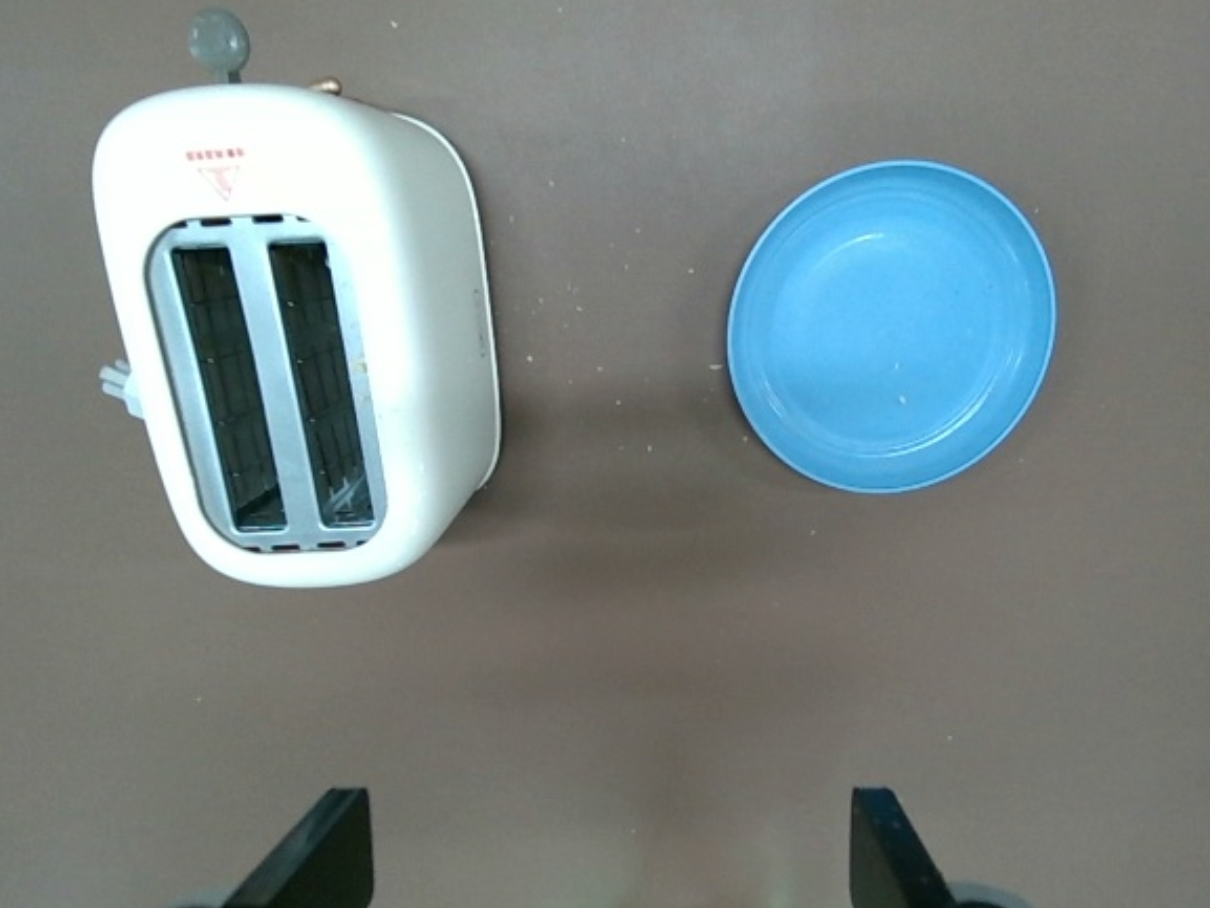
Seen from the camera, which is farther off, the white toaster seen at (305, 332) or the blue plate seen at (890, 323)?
The blue plate
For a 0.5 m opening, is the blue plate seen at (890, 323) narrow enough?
Yep
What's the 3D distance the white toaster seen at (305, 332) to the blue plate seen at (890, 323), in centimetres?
Roughly 33.5 cm
